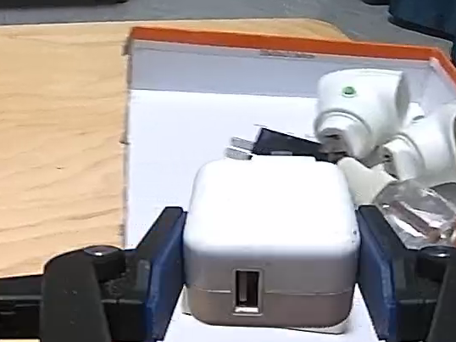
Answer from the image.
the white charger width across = 37 millimeters
